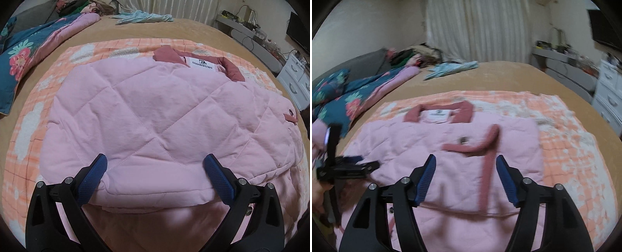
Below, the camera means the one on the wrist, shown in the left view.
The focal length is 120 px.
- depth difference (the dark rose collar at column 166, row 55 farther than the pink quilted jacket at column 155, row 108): 11.1 centimeters
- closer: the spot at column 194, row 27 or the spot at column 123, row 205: the spot at column 123, row 205
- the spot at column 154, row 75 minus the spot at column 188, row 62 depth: -11.6 centimeters
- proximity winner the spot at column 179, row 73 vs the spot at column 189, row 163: the spot at column 189, row 163
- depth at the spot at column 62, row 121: 10.5 centimeters
